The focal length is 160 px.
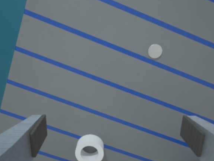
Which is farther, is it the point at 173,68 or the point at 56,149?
the point at 56,149

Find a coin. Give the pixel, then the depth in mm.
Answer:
(154, 51), 246 mm

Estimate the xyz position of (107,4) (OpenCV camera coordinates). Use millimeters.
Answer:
(0, -112, 228)

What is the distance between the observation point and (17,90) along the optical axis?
263 mm

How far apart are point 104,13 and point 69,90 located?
0.136m

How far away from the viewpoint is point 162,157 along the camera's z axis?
305 millimetres

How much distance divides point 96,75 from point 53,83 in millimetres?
73

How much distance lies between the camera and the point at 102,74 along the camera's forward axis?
25.8cm

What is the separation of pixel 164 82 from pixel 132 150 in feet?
0.464

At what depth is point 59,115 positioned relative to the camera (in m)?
0.277

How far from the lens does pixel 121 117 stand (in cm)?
28.0

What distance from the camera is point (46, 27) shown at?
9.26 inches

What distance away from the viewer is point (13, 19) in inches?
40.40

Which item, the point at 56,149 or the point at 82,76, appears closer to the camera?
the point at 82,76

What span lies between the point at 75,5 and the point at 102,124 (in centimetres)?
20.1

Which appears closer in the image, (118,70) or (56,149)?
(118,70)

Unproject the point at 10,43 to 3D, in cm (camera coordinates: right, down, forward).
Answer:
(-67.1, -26.0, 106.9)

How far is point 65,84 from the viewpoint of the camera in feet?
0.857
